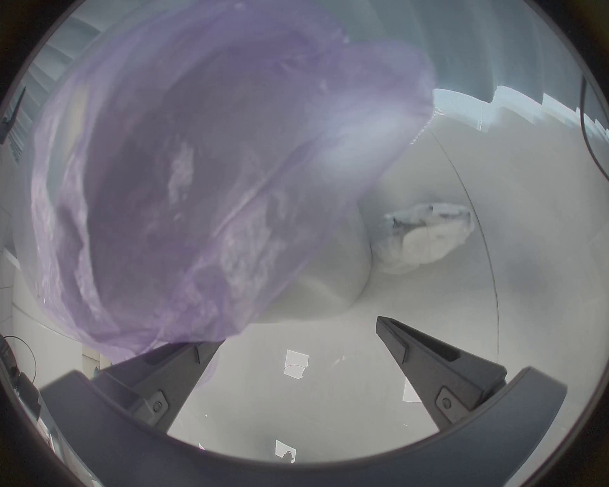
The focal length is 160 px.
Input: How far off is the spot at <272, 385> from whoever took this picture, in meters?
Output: 0.218
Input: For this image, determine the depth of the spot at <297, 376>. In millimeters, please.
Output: 207
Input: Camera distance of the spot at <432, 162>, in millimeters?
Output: 214
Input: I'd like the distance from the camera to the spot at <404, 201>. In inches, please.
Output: 8.8
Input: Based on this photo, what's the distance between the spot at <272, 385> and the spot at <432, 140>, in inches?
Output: 20.5
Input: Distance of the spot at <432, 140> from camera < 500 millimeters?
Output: yes
